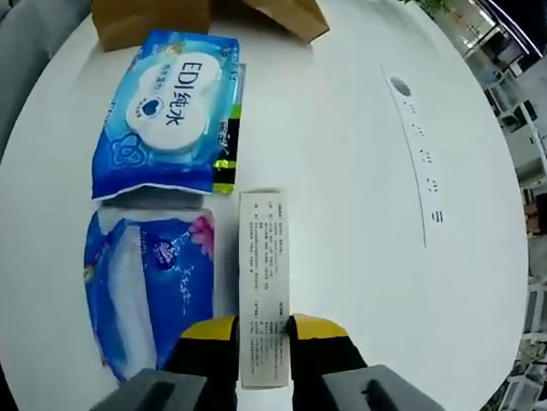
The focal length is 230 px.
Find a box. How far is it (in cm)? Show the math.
Pixel: (264, 242)
Endpoints: (239, 289), (289, 289)
Span in pixels = 289 - 239 = 50 px
Real span ≈ 2.8 cm
Distance from the camera = focal length * real span / span in pixels = 230 * 2.8 / 50 = 12.9 cm
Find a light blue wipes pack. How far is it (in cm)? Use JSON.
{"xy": [162, 134], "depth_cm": 15.1}
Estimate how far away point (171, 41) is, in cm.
16.8
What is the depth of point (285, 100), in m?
0.222
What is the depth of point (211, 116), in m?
0.160
